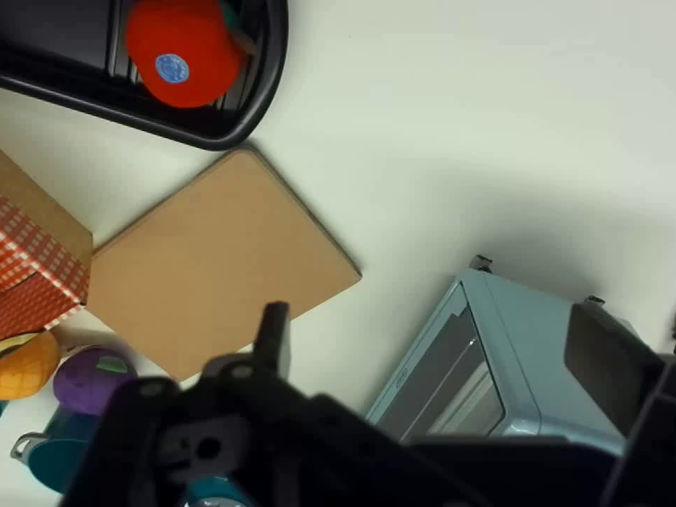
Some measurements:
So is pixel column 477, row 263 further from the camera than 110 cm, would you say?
No
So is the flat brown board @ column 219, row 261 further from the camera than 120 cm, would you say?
No
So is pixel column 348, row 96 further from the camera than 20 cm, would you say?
Yes
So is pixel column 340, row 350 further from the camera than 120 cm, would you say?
No
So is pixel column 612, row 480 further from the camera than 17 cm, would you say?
No
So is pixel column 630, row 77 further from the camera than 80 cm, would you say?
No
